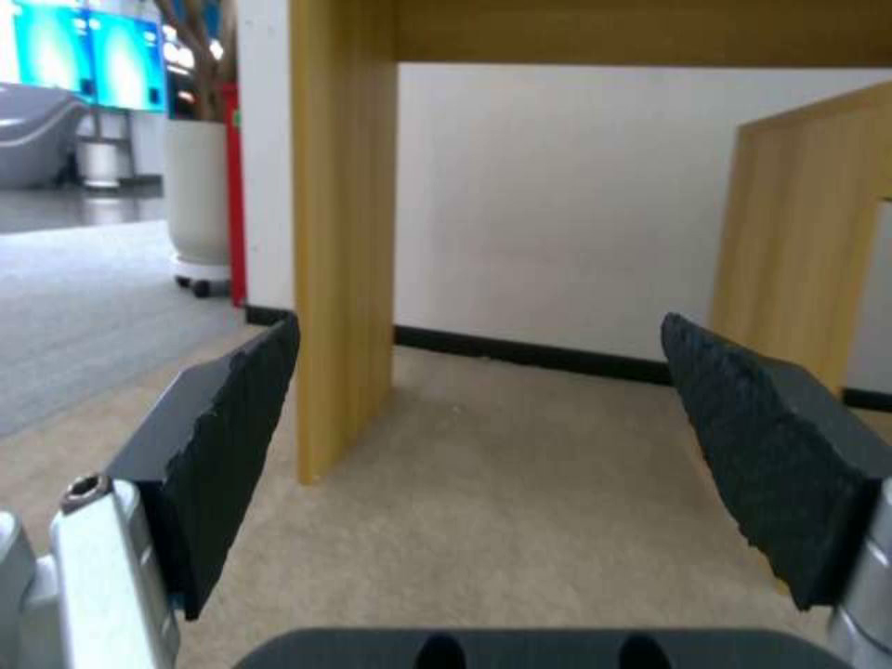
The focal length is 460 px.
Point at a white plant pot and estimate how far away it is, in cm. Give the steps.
Position in the image: (196, 189)
Edges: (166, 200), (228, 199)
Apparent span = √((228 - 166)² + (200 - 199)²) = 62 px
Actual span ≈ 24.3 cm
Depth = focal length × actual span / apparent span = 460 × 24.3 / 62 = 180.3 cm
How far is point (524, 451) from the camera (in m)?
0.872
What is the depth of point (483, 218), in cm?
125.5
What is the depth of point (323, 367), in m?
0.756
